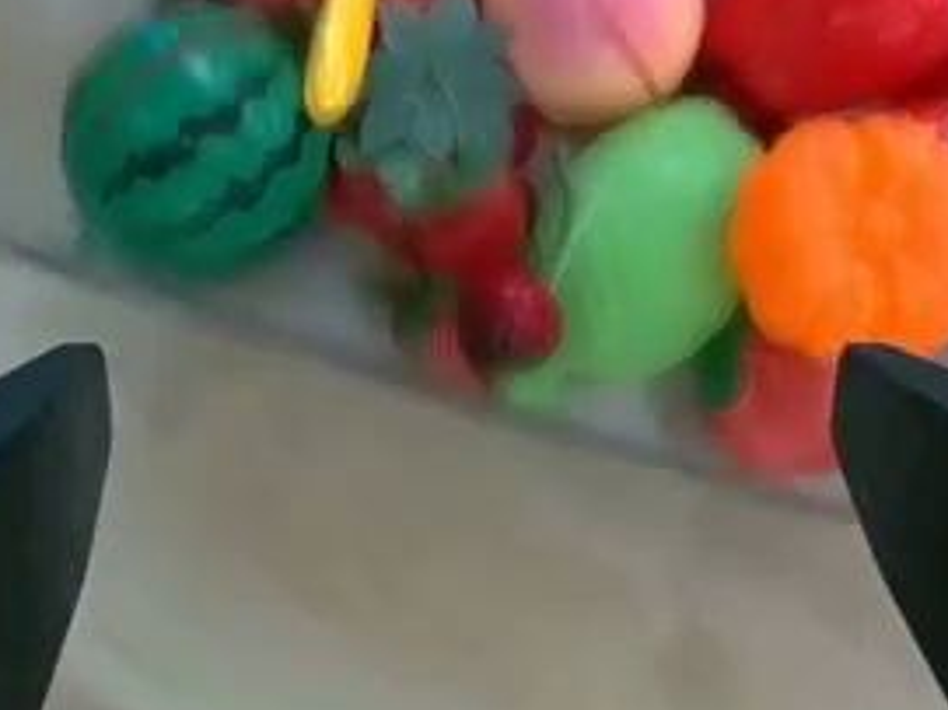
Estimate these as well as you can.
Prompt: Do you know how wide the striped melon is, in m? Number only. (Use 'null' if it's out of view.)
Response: 0.052

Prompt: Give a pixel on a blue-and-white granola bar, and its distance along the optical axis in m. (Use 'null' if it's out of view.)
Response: null

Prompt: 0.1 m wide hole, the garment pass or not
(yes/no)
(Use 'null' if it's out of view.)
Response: null

